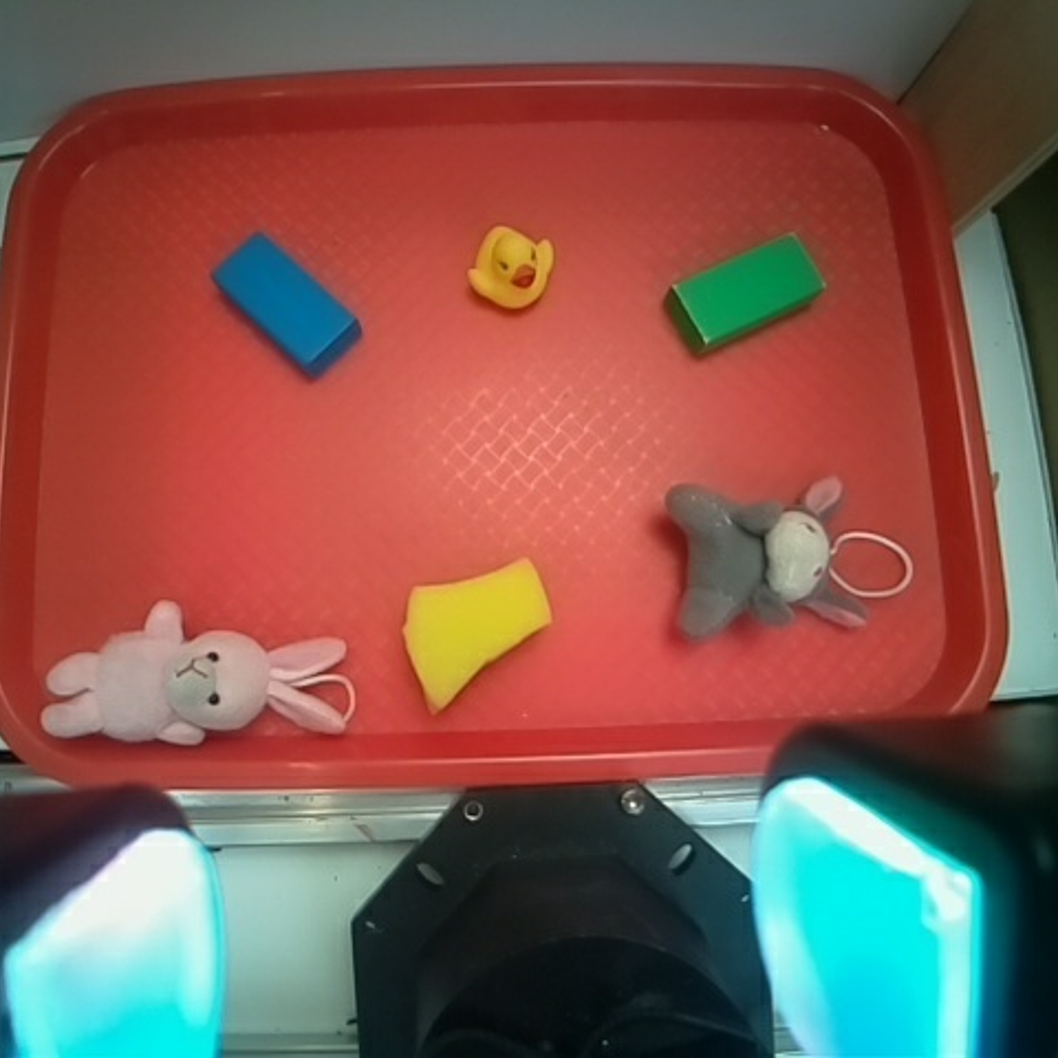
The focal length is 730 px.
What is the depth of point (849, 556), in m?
0.294
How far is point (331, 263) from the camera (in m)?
0.303
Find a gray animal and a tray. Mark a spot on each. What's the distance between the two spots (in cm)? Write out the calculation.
Gray animal: at (754, 558), depth ≈ 27.6 cm
Tray: at (115, 463), depth ≈ 29.5 cm
Gap in the image plane ≈ 25.9 cm
Depth gap = 29.5 − 27.6 = 1.9 cm
Total distance = √(gap in the image plane² + depth gap²) = √(25.9² + 1.9²) = 26.0 cm
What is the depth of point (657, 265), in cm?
30.3
